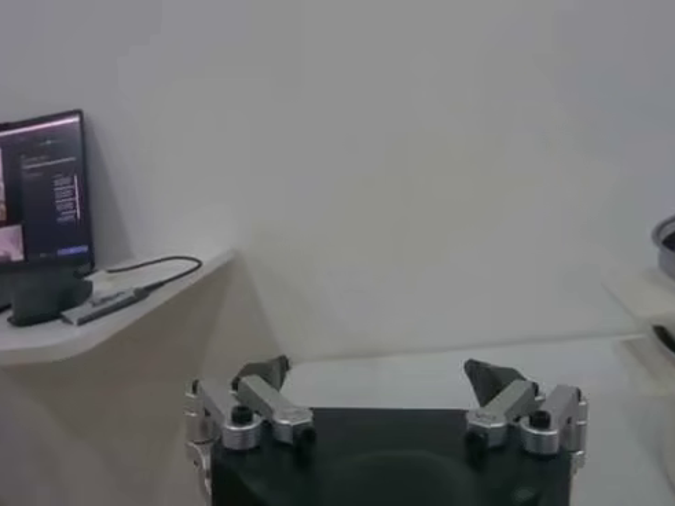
Is the laptop @ column 0, row 193 in excess of 30 cm from the lens? (yes/no) Answer: Yes
Straight-line distance, point column 623, row 396 to the laptop @ column 0, row 193? Answer: I'd say 95.7 cm.
which is nearer, point column 623, row 396 or point column 226, row 308 Answer: That's point column 623, row 396.
Distance of point column 266, row 107 from the lens? Answer: 68.2 cm, roughly.
Compared with point column 223, row 169, is point column 605, row 469 closer to the camera? (yes/no) Answer: Yes
Checking: how far is point column 223, row 169 from point column 266, row 107? Answer: About 11.6 cm, straight-line.
Along the viewing direction, how far away is point column 413, row 380? Answer: Somewhere near 60.5 cm.
How far off is point column 250, row 164 from whoever took this picture? Answer: 70.3 cm or so.
